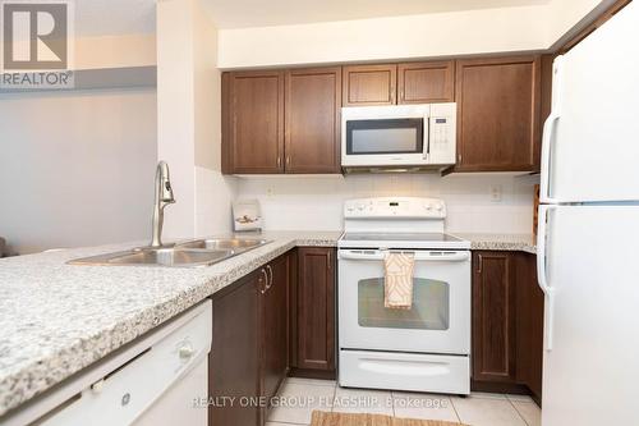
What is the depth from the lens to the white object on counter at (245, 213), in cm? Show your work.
Opposite edges: (247, 199), (247, 231)
Actual size parallel to the image plane ≈ 25.5 cm
Size in pixels = 231 − 199 = 32 px
Focal length ≈ 330 px
Distance from the camera = focal length × actual size ÷ size in pixels = 330 × 25.5 ÷ 32 = 263.0 cm
